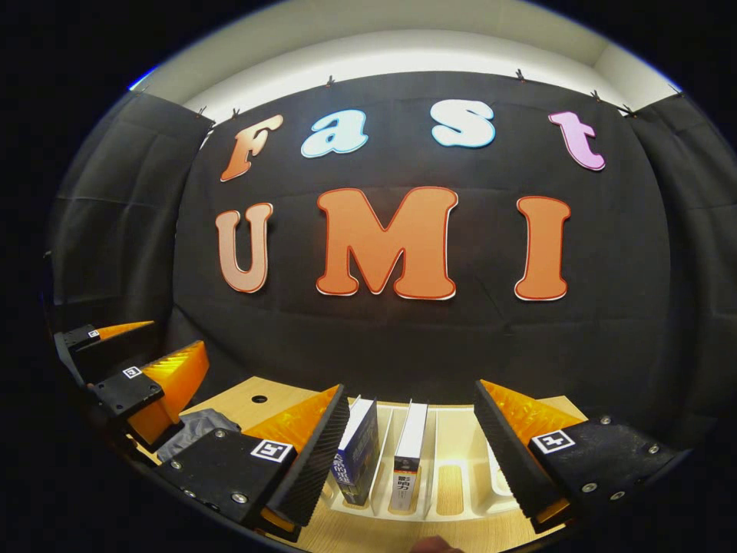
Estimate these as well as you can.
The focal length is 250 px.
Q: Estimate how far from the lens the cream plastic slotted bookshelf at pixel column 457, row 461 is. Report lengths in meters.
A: 0.358 meters
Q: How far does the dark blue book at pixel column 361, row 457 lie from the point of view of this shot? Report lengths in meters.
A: 0.275 meters
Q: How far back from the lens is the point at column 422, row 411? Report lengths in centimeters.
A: 32.0 centimeters
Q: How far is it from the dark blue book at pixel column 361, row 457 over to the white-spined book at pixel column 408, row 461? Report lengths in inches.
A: 4.5 inches
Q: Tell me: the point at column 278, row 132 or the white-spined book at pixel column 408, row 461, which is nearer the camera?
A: the white-spined book at pixel column 408, row 461
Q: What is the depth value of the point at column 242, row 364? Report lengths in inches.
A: 32.8 inches
